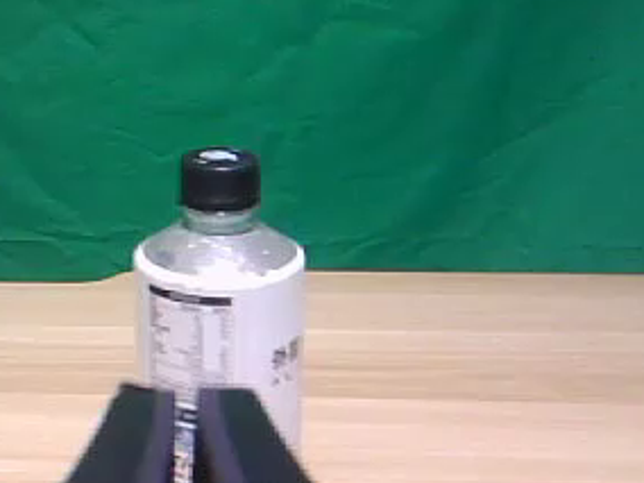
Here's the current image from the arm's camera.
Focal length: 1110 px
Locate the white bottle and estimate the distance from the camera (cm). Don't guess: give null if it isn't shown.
<223, 318>, 40.2 centimetres
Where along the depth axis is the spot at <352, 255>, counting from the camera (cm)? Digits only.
105.6
